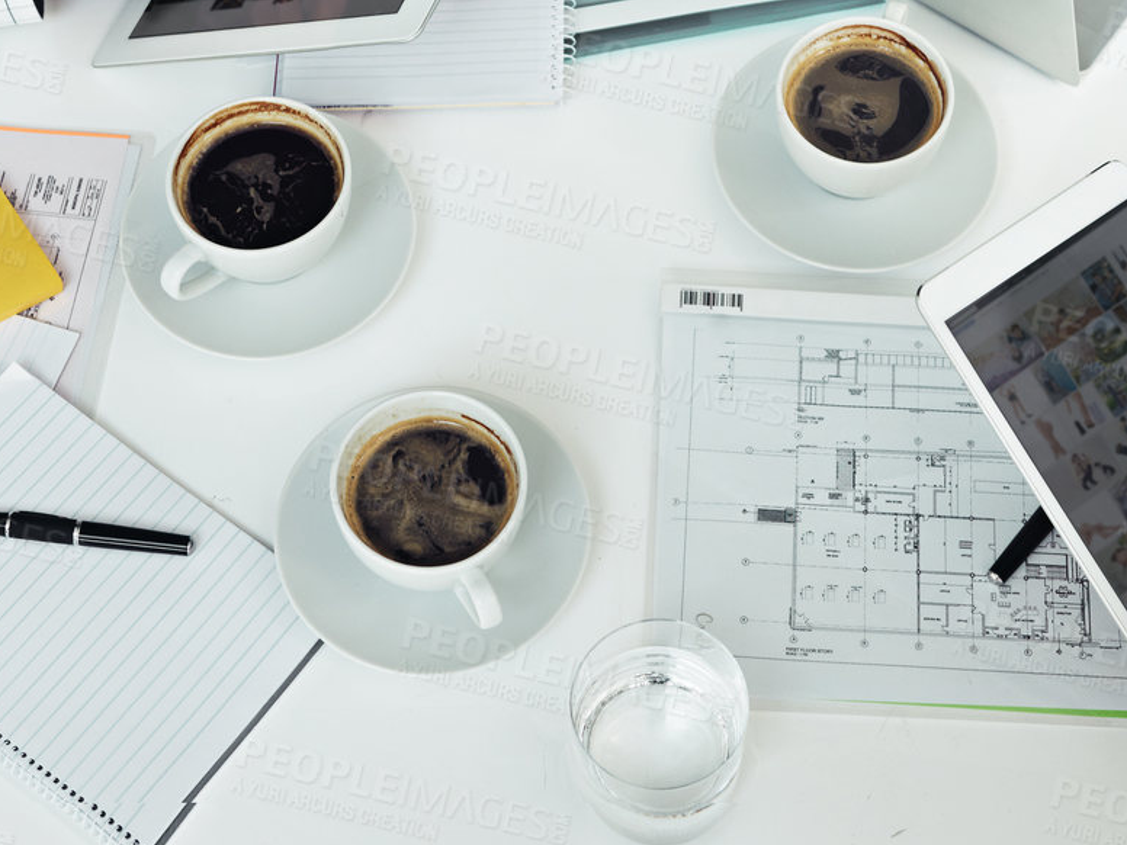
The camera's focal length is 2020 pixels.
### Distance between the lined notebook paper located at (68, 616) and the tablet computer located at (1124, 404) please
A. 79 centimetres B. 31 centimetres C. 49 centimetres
C. 49 centimetres

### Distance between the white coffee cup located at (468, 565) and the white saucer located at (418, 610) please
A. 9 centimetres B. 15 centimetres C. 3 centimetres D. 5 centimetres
D. 5 centimetres

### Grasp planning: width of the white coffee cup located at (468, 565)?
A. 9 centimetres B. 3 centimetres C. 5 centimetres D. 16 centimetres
A. 9 centimetres

